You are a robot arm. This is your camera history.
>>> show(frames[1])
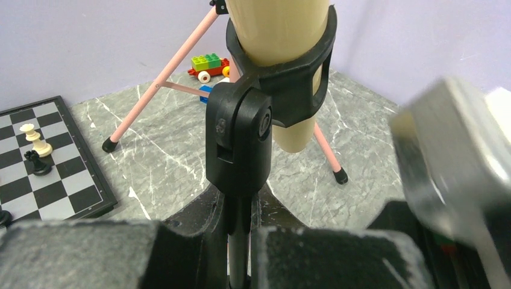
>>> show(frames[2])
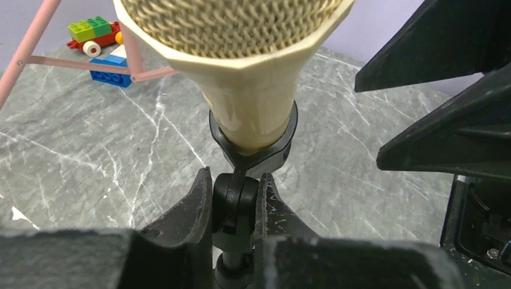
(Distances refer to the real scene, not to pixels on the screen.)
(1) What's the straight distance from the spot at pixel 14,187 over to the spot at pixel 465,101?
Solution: Around 44.8 centimetres, point to point.
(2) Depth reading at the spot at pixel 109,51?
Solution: It's roughly 57.0 centimetres from the lens.
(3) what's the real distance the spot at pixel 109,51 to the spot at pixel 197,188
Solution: Roughly 55.6 centimetres in a straight line.
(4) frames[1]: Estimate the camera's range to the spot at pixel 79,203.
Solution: It's roughly 35.6 centimetres from the lens.
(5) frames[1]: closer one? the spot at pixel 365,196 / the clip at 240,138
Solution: The clip at 240,138.
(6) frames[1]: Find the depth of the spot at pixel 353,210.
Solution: Roughly 40.7 centimetres from the viewpoint.
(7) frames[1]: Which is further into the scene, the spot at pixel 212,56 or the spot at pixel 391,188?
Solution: Probably the spot at pixel 212,56.
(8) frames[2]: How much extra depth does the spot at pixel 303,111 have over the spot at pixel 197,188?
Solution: Roughly 39.3 centimetres farther from the camera.
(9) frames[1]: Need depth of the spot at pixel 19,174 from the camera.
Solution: Estimated at 38.0 centimetres.
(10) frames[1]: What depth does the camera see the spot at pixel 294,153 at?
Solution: Estimated at 48.5 centimetres.
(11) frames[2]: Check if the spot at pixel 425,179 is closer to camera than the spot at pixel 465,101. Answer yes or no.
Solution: No
